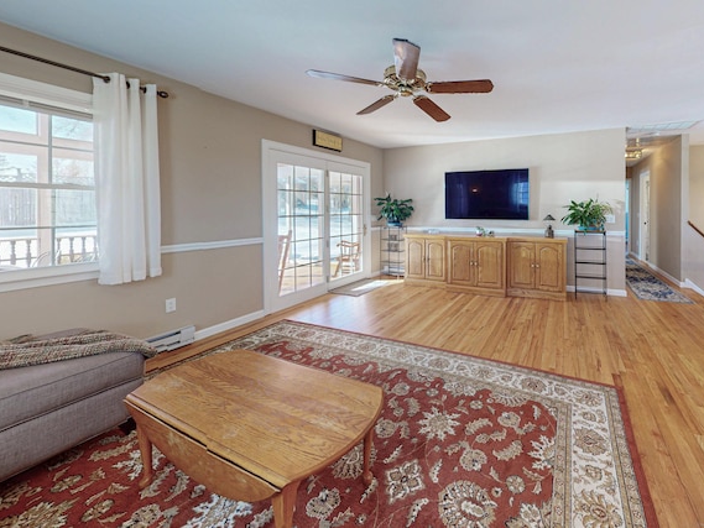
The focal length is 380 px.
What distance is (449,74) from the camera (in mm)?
3195

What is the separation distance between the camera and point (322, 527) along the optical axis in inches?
58.8

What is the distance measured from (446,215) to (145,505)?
19.1 ft

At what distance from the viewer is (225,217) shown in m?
3.92

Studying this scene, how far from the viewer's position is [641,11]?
7.30ft

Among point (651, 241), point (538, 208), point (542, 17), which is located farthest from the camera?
point (651, 241)

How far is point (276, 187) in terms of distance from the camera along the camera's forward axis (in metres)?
4.54

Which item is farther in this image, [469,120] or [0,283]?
[469,120]

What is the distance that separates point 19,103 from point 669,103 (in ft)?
19.2

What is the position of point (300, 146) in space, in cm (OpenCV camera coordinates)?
(-69, -154, 493)

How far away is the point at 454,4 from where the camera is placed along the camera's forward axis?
213cm

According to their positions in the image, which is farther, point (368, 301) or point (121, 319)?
point (368, 301)

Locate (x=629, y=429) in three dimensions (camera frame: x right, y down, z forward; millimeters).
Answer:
(1560, 935, 2162)

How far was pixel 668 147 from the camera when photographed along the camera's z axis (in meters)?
6.47

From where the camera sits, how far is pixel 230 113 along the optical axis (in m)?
3.91

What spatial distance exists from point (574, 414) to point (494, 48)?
2.50 metres

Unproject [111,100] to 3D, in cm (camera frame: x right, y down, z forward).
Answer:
(-179, -122, 278)

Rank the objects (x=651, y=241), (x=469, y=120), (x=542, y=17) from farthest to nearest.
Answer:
(x=651, y=241)
(x=469, y=120)
(x=542, y=17)

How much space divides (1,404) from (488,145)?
20.8 feet

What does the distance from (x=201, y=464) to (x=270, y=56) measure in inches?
107

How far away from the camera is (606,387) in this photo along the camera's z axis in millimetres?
2649

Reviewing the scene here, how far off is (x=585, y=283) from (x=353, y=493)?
5349mm
